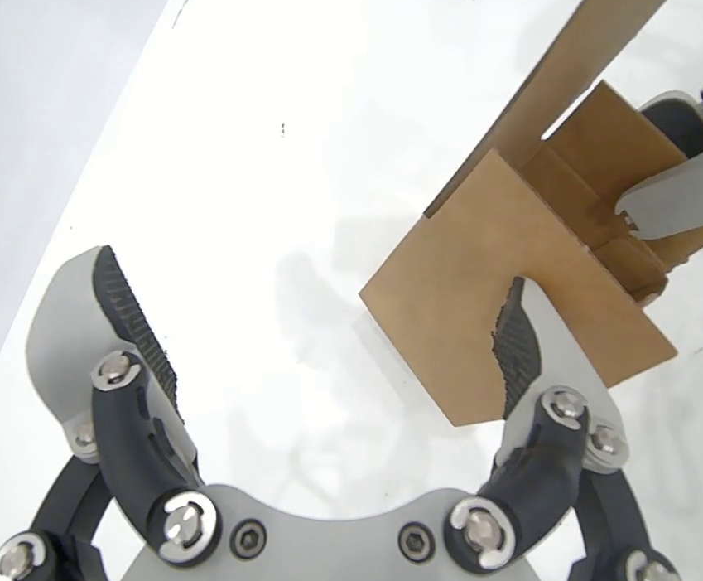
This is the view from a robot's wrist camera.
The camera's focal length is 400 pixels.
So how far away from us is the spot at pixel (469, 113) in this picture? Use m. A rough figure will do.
0.26

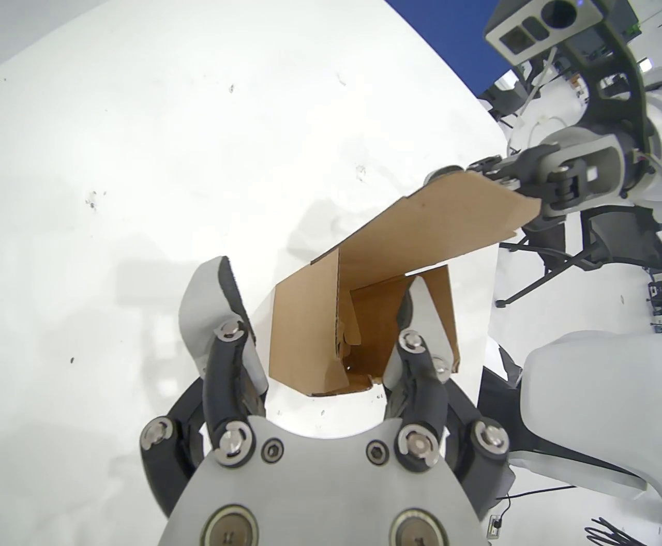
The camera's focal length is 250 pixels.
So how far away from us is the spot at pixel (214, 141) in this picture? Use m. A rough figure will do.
0.23

